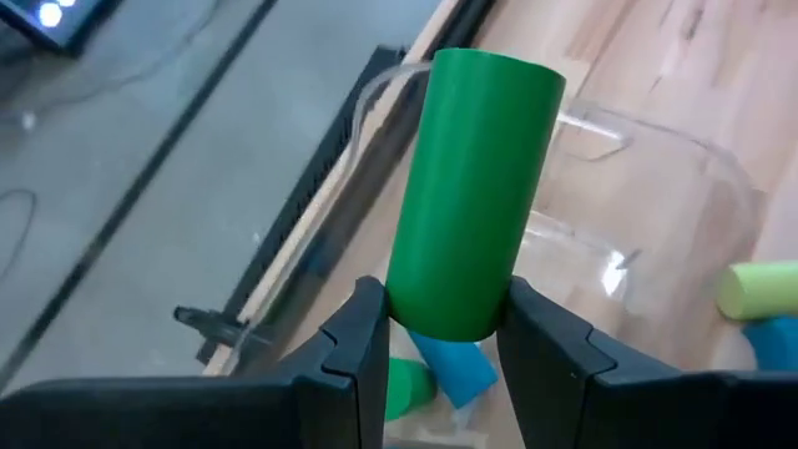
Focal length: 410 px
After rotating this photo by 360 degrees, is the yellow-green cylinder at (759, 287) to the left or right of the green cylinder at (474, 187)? right
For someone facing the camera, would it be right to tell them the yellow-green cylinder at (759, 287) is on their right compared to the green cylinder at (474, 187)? no
